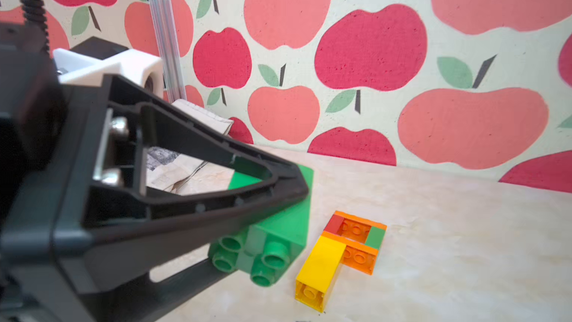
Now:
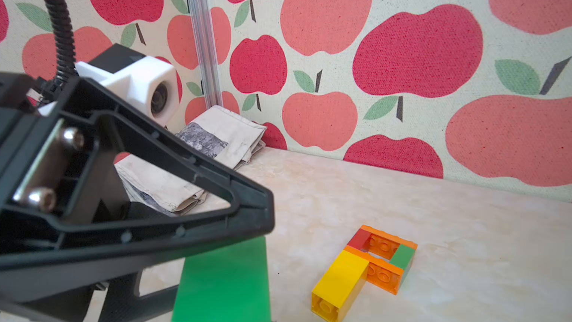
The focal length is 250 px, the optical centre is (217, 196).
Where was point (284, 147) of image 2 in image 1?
[250, 141]
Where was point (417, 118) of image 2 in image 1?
[373, 111]
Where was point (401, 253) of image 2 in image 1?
[374, 234]
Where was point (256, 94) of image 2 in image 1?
[221, 88]
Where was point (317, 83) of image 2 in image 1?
[281, 77]
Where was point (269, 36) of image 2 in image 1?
[233, 28]
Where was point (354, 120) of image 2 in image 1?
[316, 113]
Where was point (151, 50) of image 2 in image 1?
[107, 36]
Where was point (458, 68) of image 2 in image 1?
[407, 63]
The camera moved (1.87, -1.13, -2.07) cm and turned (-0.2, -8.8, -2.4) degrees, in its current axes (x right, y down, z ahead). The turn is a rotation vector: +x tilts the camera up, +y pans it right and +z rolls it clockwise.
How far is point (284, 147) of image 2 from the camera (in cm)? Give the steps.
Match in image 1: (250, 141)
Lens distortion: small
Without the rotation = (250, 141) rotated by (0.2, 8.8, 2.4) degrees = (293, 141)
Parallax in x = 293 - 284 = 9 px, too small to triangulate
Estimated depth ≈ 69.5 cm
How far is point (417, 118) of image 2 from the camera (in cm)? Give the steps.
Match in image 1: (373, 111)
Lens distortion: small
Without the rotation = (373, 111) rotated by (0.2, 8.8, 2.4) degrees = (437, 108)
Parallax in x = 437 - 417 = 20 px
Pixels from centre = 437 - 217 = 220 px
Depth = (focal length · move right - pixels from centre · move ahead) / parallax = (250 · 1.87 - 220 · (-2.07)) / 20 = (467.5 - (-455.4)) / 20 = 922.9 / 20 = 46.1 cm
